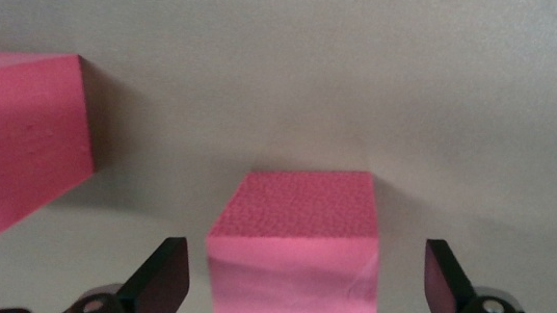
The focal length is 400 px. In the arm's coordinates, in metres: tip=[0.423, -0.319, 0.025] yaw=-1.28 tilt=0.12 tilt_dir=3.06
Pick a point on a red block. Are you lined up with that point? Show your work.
Red block: at (298, 241)
Spot straight below the gripper: (306, 261)
Offset right in the image ~ 0.001 m
Offset up in the image ~ 0.023 m
Image right, in the arm's axes = (cos(yaw), sin(yaw)) = (cos(-1.28), sin(-1.28)) = (0.287, -0.958)
Image up, in the arm's axes = (-sin(yaw), cos(yaw)) = (0.958, 0.287)
Move = offset right * image right + offset up * image up = 0.001 * (0.287, -0.958) + 0.023 * (0.958, 0.287) = (0.022, 0.006) m
New position = tip + move = (0.423, -0.319) + (0.022, 0.006) = (0.445, -0.313) m
Distance to move = sqrt(0.022**2 + 0.006**2) = 0.023 m
Lined up (within 0.02 m)? 0.023 >= 0.02, so no
